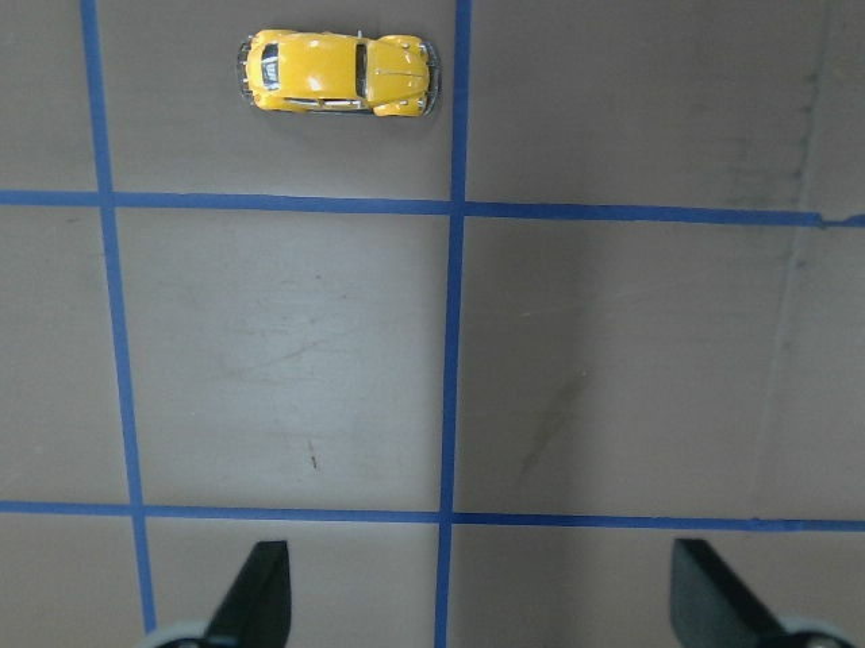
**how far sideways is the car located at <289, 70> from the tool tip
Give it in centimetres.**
10.0 to the left

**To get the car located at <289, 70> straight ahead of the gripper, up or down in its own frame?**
up

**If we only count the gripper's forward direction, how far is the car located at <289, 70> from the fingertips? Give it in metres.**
0.234

